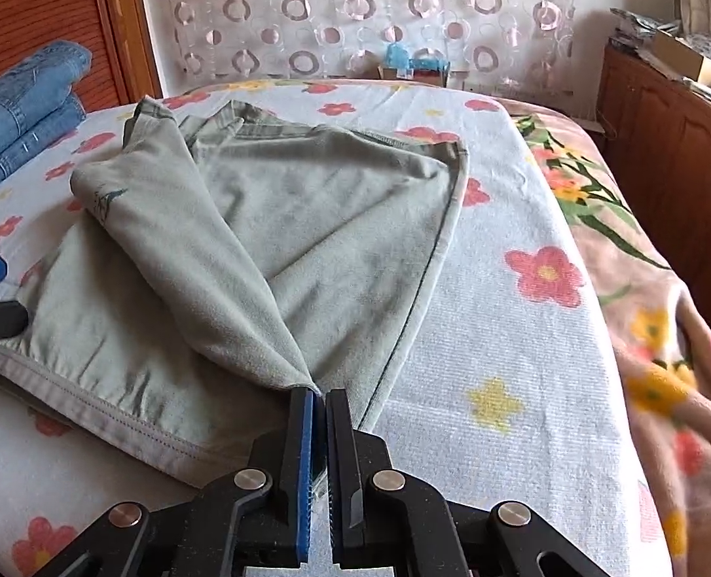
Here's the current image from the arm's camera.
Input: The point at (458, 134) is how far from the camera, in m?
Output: 0.325 metres
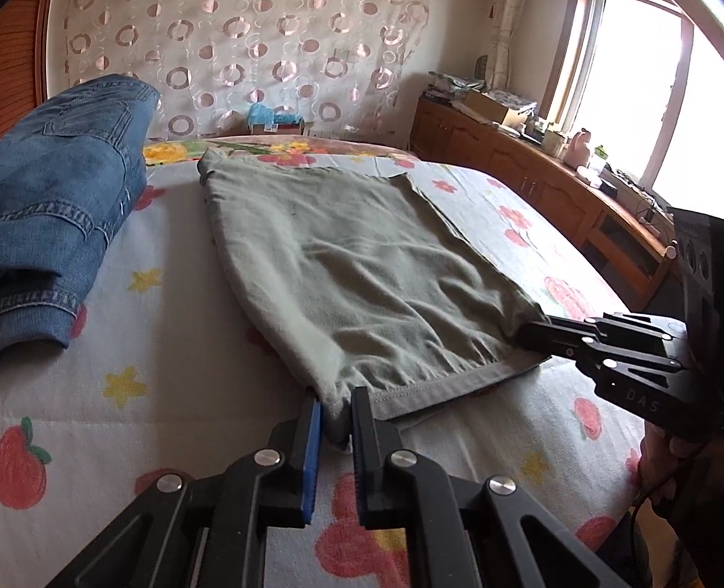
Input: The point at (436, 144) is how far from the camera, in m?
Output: 1.804 metres
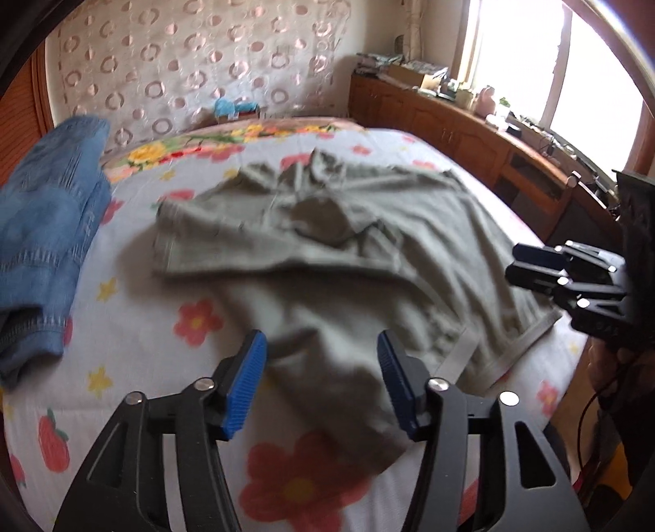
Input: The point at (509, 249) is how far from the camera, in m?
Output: 0.220 metres
